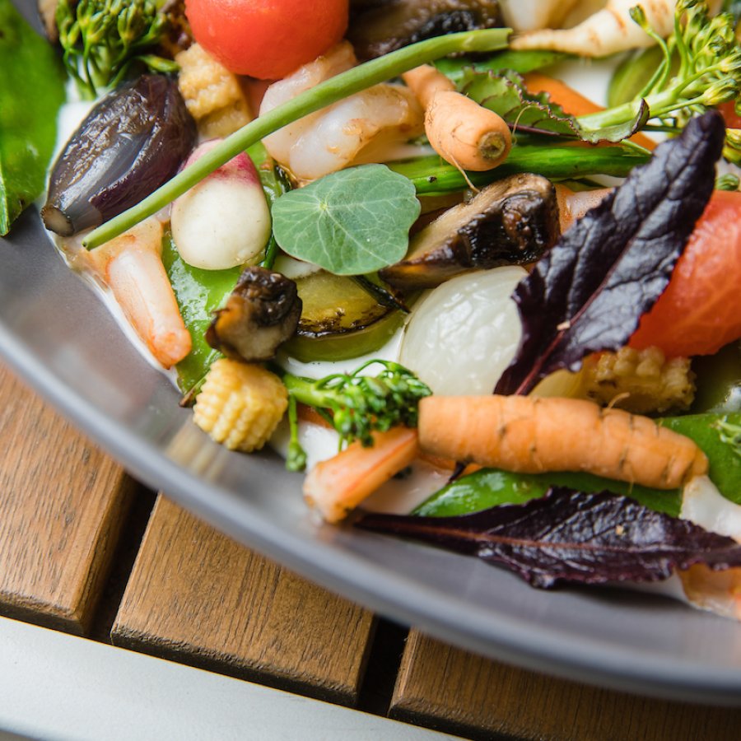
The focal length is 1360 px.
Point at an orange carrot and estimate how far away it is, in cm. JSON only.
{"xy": [557, 440], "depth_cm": 27.6}
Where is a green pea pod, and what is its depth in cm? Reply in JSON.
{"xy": [531, 488], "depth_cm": 28.1}
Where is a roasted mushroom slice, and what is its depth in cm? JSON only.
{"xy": [482, 234], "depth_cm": 29.7}
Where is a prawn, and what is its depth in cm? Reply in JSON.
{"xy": [341, 121], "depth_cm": 31.0}
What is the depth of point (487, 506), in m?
0.28
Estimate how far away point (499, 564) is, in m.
0.28
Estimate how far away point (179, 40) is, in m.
0.34
